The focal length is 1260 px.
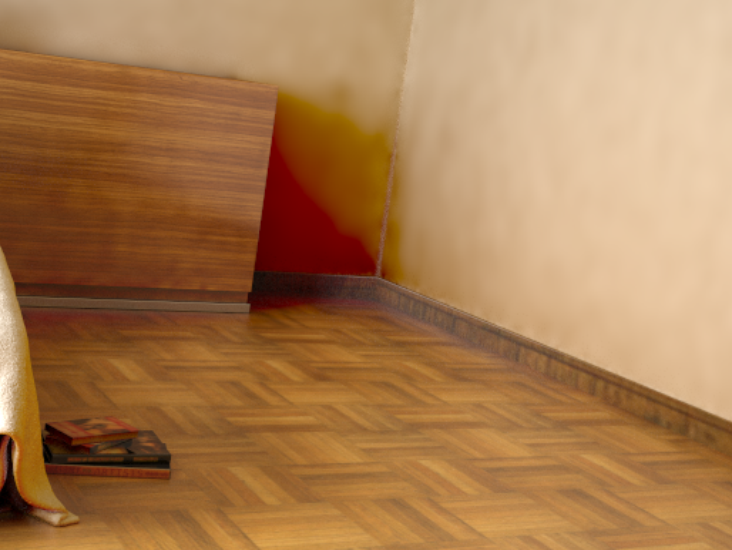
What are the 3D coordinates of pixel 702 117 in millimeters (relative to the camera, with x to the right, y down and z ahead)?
(1064, -491, 3898)

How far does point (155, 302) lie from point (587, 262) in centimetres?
163

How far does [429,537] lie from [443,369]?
1684mm

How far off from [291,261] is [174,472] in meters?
2.59

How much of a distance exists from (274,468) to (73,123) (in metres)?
1.93

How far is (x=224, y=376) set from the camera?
396 cm

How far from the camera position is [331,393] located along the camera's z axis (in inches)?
154

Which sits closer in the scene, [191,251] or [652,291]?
[652,291]

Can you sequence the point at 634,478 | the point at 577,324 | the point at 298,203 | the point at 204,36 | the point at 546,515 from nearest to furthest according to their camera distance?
the point at 546,515, the point at 634,478, the point at 577,324, the point at 204,36, the point at 298,203

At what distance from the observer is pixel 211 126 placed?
15.7 ft

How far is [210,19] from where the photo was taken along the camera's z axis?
516 centimetres

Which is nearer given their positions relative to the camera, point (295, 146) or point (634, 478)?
point (634, 478)

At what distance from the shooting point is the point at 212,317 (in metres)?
4.86

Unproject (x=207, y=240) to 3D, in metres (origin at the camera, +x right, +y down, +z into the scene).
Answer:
(-0.60, -0.14, 4.88)

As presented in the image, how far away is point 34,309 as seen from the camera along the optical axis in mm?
4591

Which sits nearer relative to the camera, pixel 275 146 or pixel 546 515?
pixel 546 515

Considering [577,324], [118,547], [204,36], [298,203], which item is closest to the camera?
[118,547]

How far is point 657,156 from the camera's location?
4.09m

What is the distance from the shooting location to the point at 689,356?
12.9 ft

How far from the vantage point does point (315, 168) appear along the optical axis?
5.51 meters

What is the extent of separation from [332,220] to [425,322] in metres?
0.66

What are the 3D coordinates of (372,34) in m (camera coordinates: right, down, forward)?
(0.03, -1.06, 5.51)

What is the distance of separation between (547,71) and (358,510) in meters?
2.27
